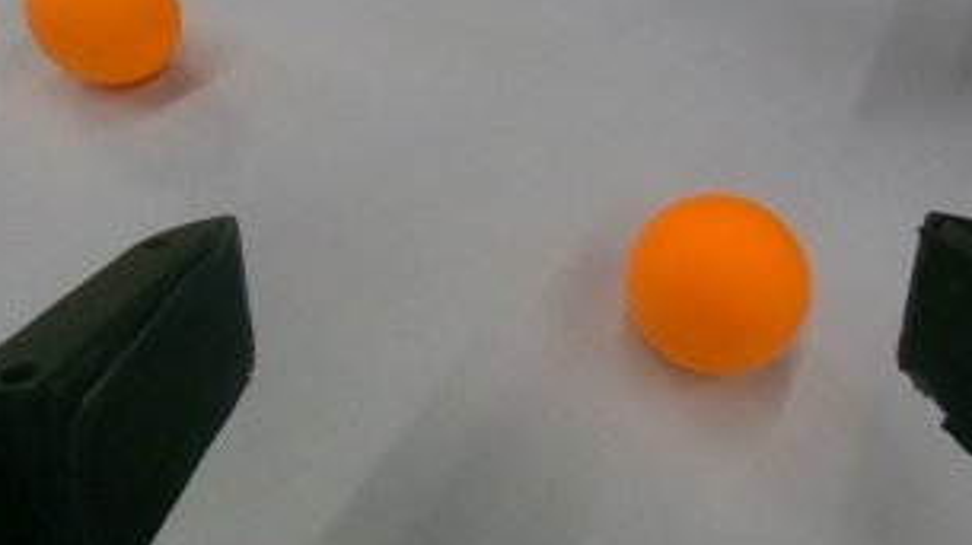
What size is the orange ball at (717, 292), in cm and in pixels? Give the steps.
True size ≈ 3.8 cm
Endpoints: (717, 196), (717, 374)
Apparent size = 374 - 196 = 178 px
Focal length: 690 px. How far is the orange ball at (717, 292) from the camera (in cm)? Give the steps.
Distance from the camera = focal length · true size / apparent size = 690 · 3.8 / 178 = 14.7 cm
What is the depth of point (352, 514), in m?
0.131
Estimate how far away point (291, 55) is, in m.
0.232
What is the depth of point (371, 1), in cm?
26.2
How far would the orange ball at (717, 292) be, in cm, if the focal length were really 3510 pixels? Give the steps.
Distance from the camera = focal length · true size / apparent size = 3510 · 3.8 / 178 = 74.9 cm
